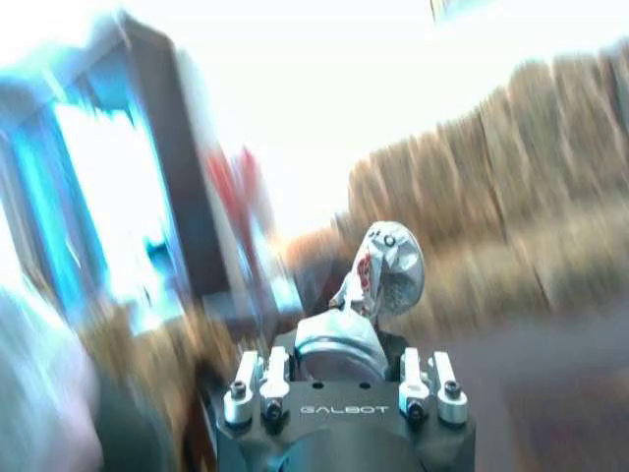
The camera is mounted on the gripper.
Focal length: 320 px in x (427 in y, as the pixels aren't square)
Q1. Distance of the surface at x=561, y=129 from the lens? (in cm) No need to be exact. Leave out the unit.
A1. 102

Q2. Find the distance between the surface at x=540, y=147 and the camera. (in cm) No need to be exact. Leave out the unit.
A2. 105

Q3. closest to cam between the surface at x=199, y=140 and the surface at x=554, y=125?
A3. surface at x=554, y=125

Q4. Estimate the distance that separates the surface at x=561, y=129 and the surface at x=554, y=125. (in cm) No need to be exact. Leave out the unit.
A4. 2

